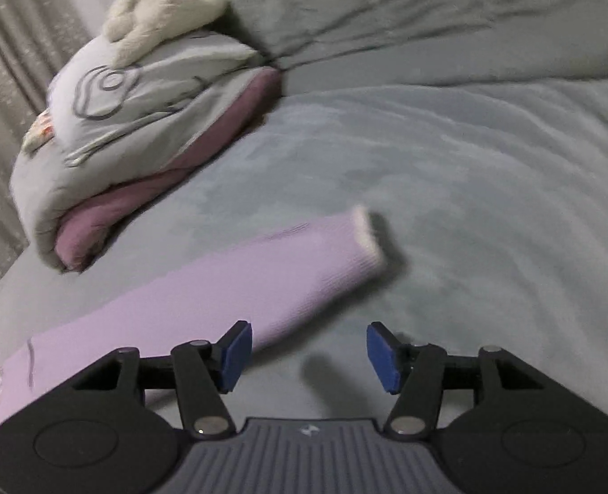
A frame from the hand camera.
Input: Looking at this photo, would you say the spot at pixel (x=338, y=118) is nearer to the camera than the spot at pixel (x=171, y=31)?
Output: yes
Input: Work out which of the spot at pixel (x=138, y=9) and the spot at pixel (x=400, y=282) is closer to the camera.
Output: spot at pixel (x=400, y=282)
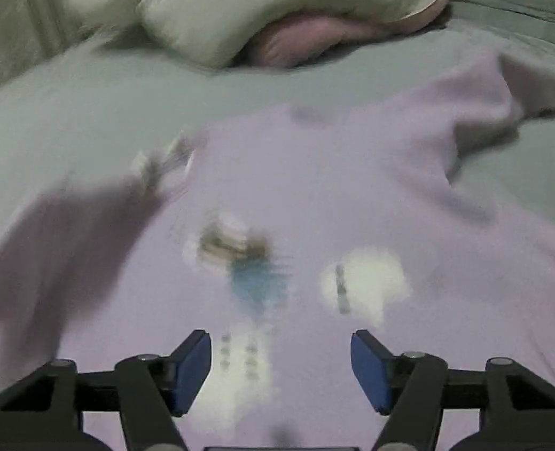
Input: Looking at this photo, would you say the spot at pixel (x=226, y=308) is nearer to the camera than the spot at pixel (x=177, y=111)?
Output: yes
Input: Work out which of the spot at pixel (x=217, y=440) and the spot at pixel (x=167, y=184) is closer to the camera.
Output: spot at pixel (x=217, y=440)
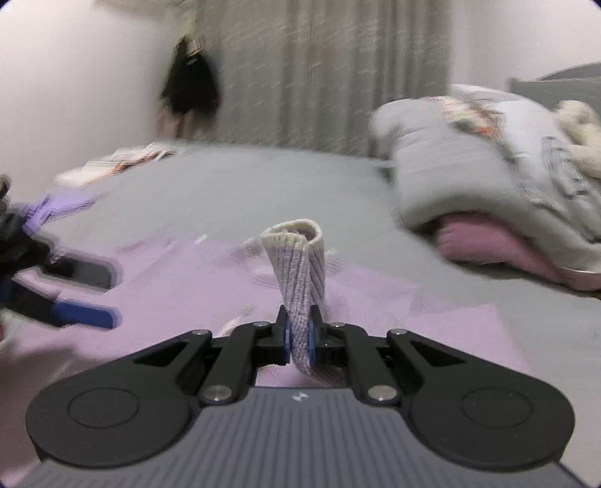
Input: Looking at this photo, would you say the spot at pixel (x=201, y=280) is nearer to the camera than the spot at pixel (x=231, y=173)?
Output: yes
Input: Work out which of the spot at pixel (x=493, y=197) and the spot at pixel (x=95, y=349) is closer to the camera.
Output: spot at pixel (x=95, y=349)
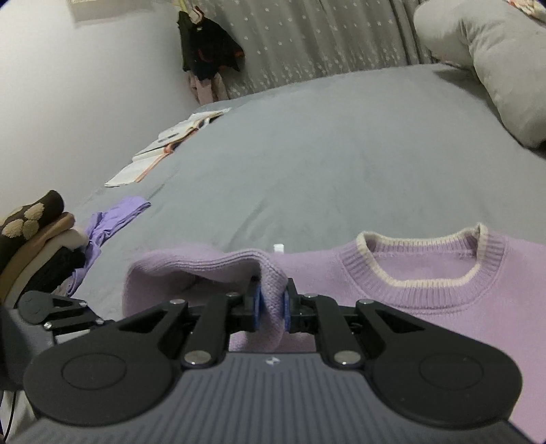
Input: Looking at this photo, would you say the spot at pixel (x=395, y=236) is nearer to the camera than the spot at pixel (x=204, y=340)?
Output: no
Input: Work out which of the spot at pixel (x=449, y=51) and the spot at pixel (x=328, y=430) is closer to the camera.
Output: spot at pixel (x=328, y=430)
